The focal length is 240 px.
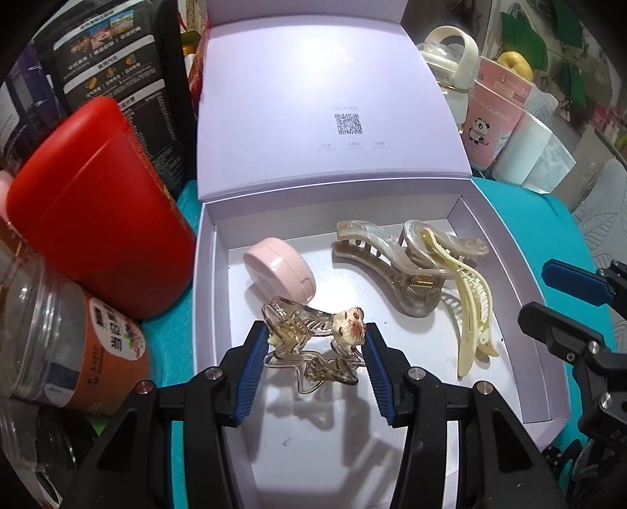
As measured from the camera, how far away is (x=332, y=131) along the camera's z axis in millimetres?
155

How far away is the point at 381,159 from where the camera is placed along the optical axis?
6.25 inches

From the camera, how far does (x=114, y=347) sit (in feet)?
0.33

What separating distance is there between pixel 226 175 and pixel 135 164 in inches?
2.51

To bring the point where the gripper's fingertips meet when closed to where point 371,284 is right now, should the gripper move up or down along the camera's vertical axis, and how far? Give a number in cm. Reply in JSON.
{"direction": "up", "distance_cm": 2.0}

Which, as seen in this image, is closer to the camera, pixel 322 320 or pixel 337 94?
pixel 322 320

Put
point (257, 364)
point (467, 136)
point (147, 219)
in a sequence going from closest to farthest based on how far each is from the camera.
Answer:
point (257, 364), point (147, 219), point (467, 136)

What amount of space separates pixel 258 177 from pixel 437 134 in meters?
0.15

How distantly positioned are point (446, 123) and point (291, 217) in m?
0.17

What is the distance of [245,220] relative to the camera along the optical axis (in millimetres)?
170

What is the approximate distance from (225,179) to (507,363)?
0.869 ft

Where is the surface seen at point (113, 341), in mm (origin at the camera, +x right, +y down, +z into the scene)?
(-117, 45, 101)

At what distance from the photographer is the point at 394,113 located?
0.16 meters

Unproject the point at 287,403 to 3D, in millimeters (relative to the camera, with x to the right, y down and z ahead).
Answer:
(-16, 89, 135)

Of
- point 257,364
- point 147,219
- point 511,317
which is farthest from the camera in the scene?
point 511,317

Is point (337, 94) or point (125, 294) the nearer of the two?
point (125, 294)

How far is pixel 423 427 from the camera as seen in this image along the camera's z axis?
5.2cm

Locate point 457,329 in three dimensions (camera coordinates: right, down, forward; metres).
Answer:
(0.114, 0.051, 0.160)

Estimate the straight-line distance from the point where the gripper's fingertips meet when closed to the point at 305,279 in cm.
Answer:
2.7

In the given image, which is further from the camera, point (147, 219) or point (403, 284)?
point (403, 284)

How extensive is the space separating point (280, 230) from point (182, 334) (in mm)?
113

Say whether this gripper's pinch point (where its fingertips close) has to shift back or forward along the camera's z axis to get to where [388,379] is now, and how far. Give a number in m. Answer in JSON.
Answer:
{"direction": "back", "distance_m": 0.053}

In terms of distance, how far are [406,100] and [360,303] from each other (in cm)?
17.9

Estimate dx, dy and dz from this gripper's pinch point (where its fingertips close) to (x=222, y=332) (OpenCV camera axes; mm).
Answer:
(-57, 8, 11)

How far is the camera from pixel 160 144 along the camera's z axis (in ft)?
0.55

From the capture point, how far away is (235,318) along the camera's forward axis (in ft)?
0.54

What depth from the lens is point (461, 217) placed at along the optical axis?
194 millimetres
